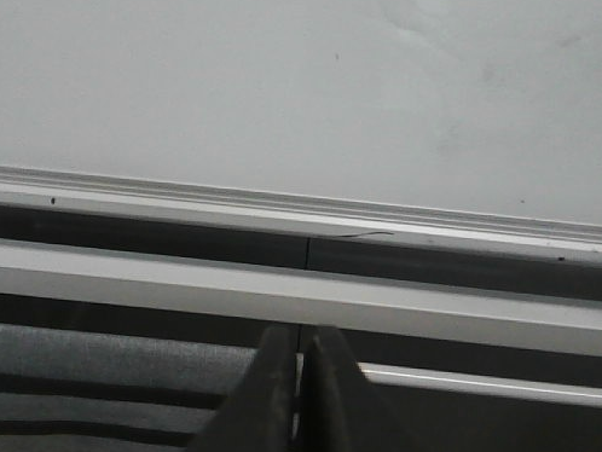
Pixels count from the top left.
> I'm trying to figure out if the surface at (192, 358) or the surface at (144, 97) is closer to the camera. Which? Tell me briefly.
The surface at (144, 97) is closer.
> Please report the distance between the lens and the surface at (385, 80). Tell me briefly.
0.219 meters from the camera.
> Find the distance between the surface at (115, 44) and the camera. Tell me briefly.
It's about 0.222 meters away.
